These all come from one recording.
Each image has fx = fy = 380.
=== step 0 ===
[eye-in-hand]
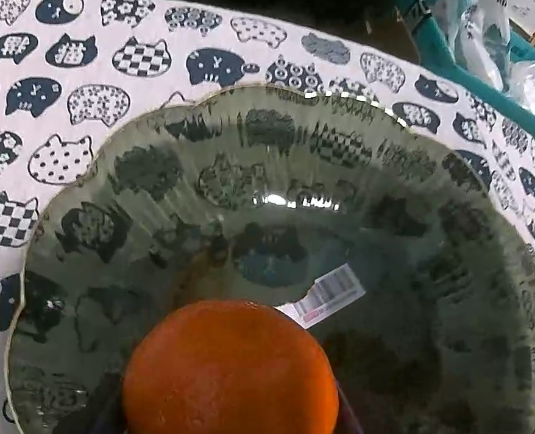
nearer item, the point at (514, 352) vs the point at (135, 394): The point at (135, 394).
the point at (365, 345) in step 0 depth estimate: 0.182 meters.
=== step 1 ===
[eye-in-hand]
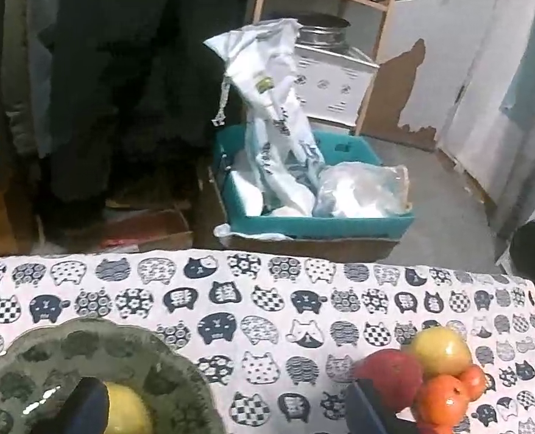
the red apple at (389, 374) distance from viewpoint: 0.335 meters.
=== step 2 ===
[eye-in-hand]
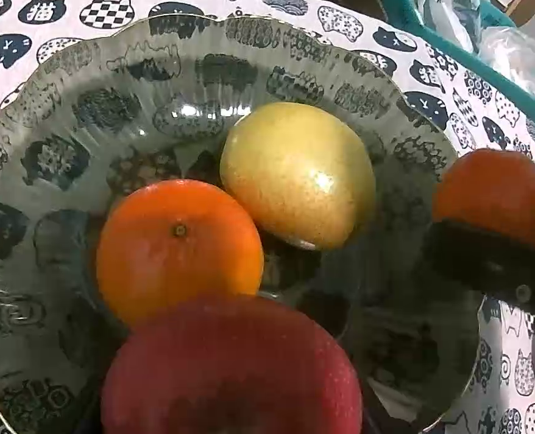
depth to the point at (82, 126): 0.197 meters.
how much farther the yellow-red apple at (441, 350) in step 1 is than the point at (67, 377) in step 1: 0.078 meters.
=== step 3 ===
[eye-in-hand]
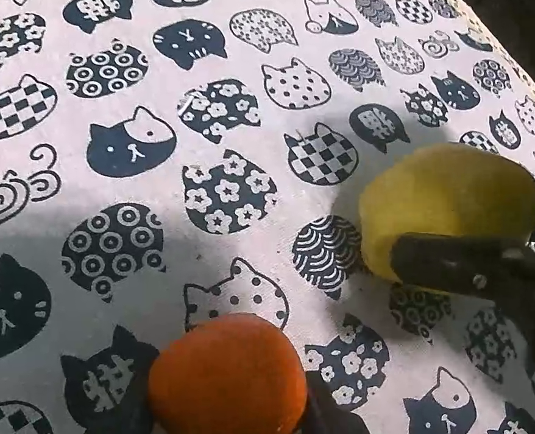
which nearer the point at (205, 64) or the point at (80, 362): The point at (80, 362).
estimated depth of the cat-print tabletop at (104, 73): 0.162 meters.
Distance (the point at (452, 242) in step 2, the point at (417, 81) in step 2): 0.218 meters.
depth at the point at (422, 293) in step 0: 0.199 meters.
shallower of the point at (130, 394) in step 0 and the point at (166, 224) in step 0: The point at (130, 394) in step 0.
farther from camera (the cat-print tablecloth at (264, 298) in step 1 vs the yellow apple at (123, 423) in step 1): The cat-print tablecloth.
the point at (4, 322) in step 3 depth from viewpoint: 0.106 meters.
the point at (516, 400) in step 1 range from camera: 0.407 meters.
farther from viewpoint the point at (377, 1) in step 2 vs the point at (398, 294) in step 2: The point at (377, 1) in step 2.
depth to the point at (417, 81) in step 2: 0.270 meters.
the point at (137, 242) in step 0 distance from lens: 0.187 meters.
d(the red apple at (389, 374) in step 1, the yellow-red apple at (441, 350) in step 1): 0.097 meters.
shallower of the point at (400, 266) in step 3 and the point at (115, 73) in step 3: The point at (400, 266) in step 3.
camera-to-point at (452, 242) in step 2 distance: 0.099 meters.
